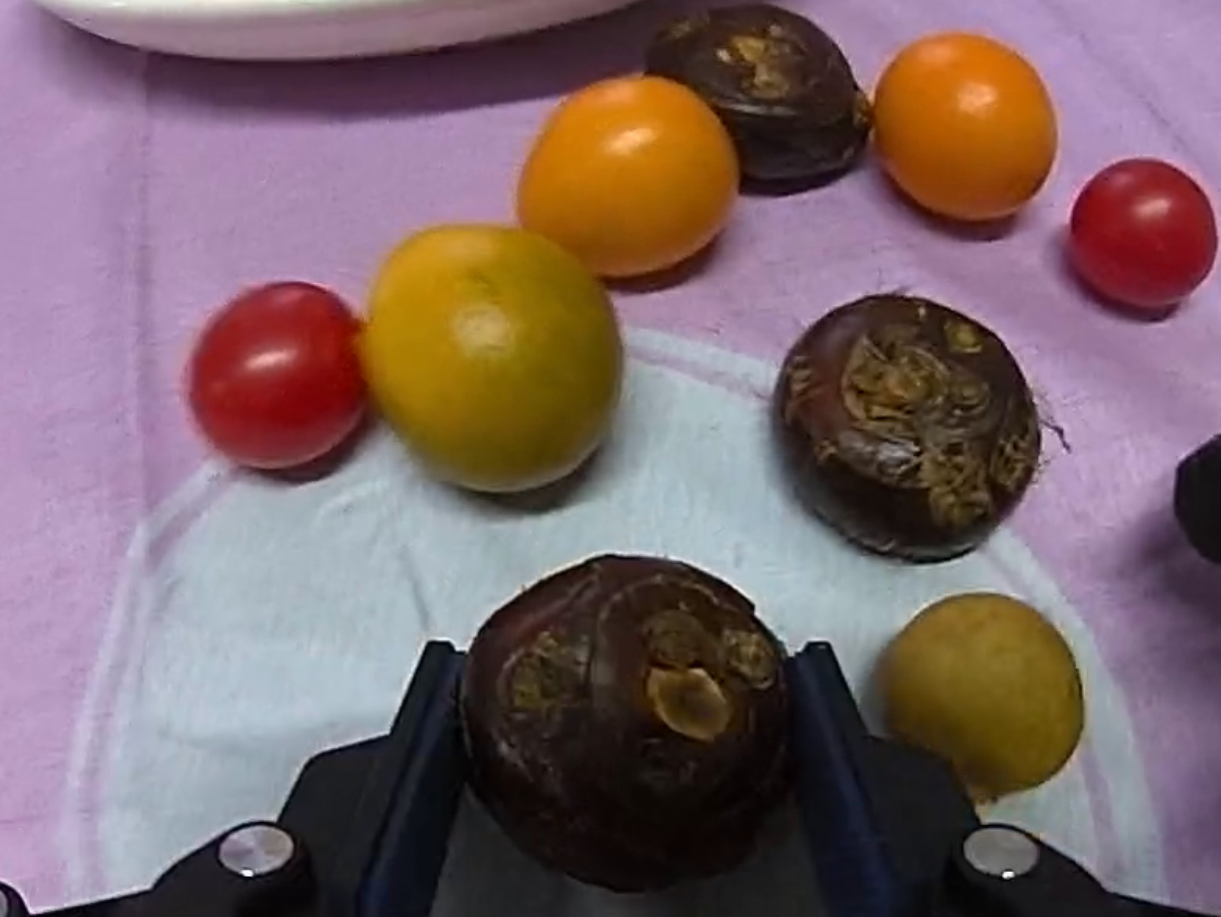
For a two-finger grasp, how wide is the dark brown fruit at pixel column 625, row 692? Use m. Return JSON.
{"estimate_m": 0.037}
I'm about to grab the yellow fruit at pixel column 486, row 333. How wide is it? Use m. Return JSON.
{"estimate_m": 0.036}
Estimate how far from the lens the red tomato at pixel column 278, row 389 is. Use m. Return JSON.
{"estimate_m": 0.133}
